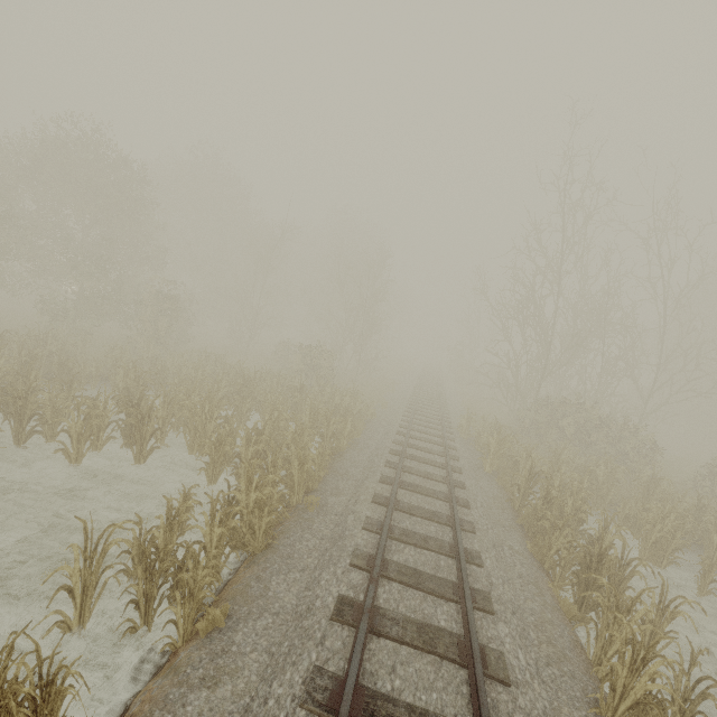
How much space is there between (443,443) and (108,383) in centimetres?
1448

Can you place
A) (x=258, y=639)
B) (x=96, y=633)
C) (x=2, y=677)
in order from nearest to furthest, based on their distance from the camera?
1. (x=2, y=677)
2. (x=258, y=639)
3. (x=96, y=633)

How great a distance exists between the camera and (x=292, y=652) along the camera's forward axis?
180 inches

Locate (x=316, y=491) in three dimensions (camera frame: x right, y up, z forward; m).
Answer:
(-1.07, -3.38, 9.12)

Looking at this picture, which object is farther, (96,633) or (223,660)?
(96,633)

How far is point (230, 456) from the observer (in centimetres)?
1038

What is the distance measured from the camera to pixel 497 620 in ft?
19.0

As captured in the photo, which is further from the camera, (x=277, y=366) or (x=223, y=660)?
(x=277, y=366)

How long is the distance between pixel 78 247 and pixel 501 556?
25908 millimetres

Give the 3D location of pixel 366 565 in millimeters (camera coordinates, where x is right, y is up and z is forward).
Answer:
(149, -3658, 6344)

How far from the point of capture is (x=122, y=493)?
8508 millimetres

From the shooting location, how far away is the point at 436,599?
5.96 m

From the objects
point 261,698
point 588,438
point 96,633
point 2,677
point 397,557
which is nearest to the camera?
point 2,677

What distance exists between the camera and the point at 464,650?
502 cm

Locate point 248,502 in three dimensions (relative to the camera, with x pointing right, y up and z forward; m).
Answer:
(-2.22, -2.90, 7.22)

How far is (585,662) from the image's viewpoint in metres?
5.66

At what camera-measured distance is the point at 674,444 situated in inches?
1179

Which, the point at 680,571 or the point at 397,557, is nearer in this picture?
the point at 397,557

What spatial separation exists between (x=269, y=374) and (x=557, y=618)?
1327 centimetres

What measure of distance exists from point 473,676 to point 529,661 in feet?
4.02

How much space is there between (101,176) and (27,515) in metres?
19.4
